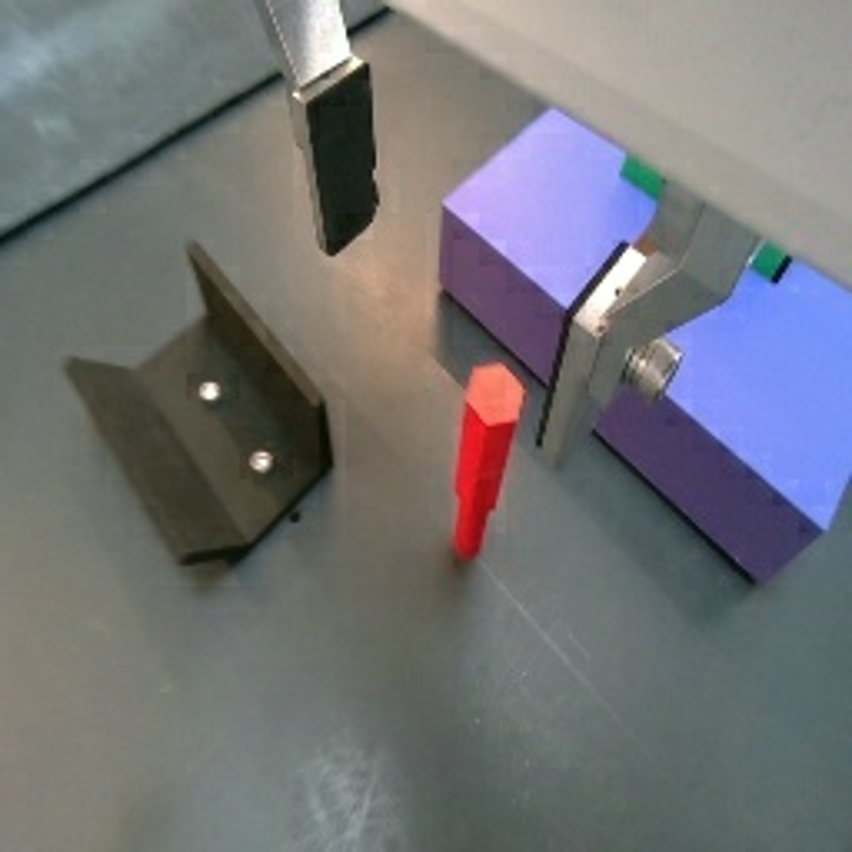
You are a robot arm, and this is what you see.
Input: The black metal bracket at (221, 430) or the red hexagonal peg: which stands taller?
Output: the red hexagonal peg
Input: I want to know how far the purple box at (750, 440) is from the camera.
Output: 24.3 cm
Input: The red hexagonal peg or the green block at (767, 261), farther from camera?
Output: the green block
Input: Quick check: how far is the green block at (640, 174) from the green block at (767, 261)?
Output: 8.0 cm
